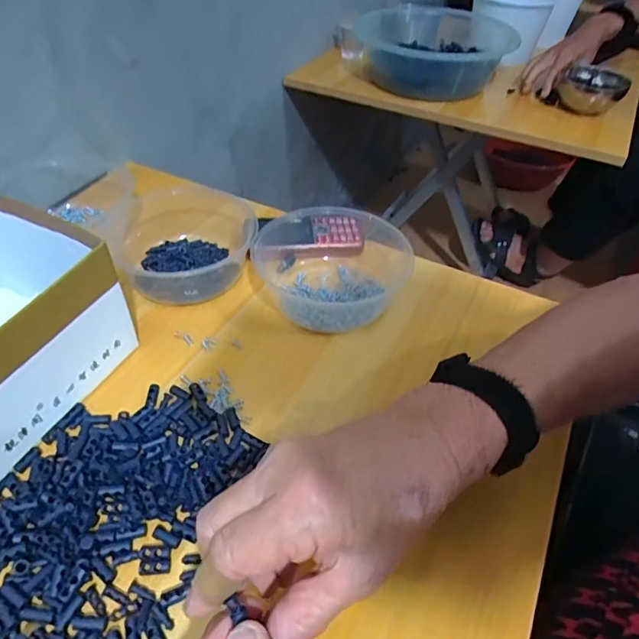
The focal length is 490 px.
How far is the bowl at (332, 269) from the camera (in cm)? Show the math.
Opposite edges: (251, 260), (414, 260)
Actual size ≈ 16.5 cm
Apparent size = 414 - 251 = 163 px
Depth = focal length × actual size / apparent size = 490 × 16.5 / 163 = 49.6 cm
